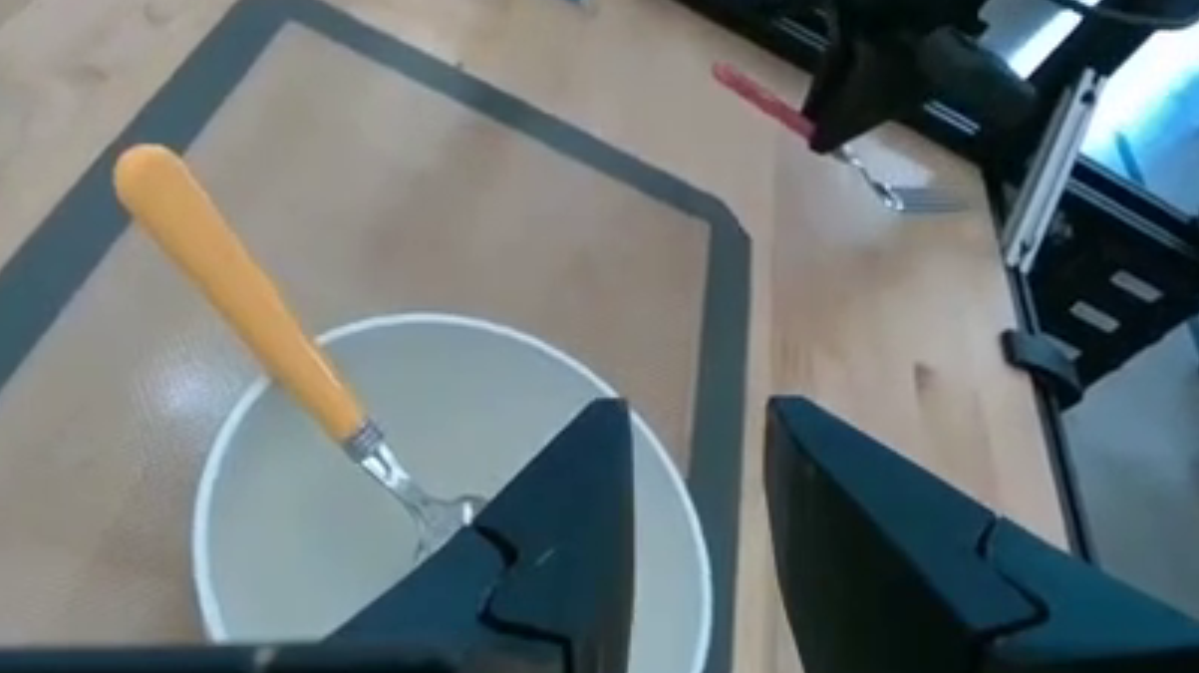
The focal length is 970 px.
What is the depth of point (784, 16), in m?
0.70
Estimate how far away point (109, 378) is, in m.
0.33
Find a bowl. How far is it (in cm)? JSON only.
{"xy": [470, 390], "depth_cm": 32.3}
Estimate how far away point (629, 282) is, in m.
0.47
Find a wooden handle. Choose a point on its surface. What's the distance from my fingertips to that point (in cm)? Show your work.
Where the fingertips would meet: at (692, 430), depth ~ 11.0 cm
Wooden handle: at (159, 192), depth ~ 24.2 cm
Ahead = object depth - fingertip depth = 24.2 - 11.0 = 13.2 cm
Right of the fingertips ~ -12.1 cm
Down from the fingertips ~ -3.6 cm
Total distance = sqrt(ahead**2 + right**2 + down**2) = sqrt(13.2**2 + (-12.1)**2 + (-3.6)**2) = 18.3 cm
